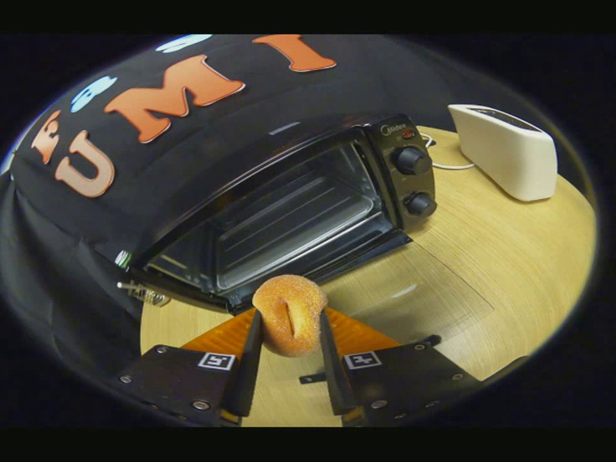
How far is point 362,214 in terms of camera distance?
0.770ft

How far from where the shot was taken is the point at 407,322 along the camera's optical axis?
0.600 feet

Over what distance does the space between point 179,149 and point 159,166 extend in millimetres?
81

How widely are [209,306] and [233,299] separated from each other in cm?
3.7

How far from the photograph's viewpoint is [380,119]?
14.4 centimetres

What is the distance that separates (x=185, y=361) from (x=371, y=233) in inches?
9.41

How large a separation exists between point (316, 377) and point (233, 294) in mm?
168

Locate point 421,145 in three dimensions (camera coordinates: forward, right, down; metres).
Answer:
(0.161, 0.107, -0.092)

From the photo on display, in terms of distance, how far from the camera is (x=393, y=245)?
0.236m

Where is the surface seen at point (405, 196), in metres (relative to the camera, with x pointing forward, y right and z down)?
(0.198, 0.100, -0.042)

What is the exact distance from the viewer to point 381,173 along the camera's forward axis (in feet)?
0.591

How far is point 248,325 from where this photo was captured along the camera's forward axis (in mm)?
110

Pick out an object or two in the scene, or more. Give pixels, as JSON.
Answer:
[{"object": "open oven", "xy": [285, 218]}]

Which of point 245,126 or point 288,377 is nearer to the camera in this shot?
point 288,377

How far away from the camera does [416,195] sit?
0.200m

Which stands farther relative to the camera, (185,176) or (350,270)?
(185,176)

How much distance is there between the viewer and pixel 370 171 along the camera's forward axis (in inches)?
7.19

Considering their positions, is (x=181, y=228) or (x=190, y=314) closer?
(x=181, y=228)
